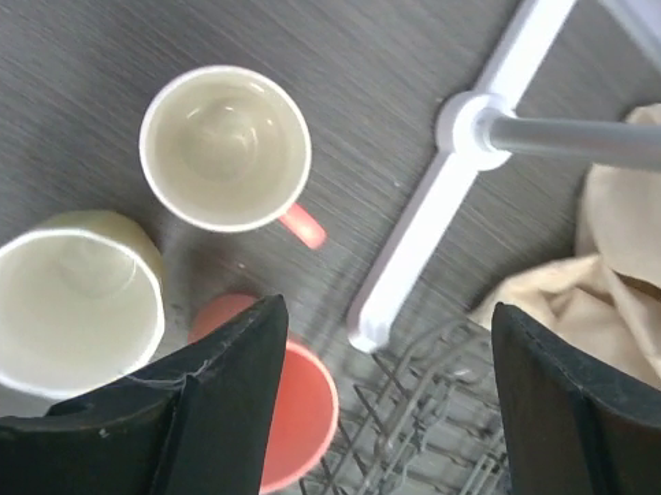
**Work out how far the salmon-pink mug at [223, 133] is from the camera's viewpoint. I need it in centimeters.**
35.4

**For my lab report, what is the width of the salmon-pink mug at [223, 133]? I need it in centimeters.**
8.1

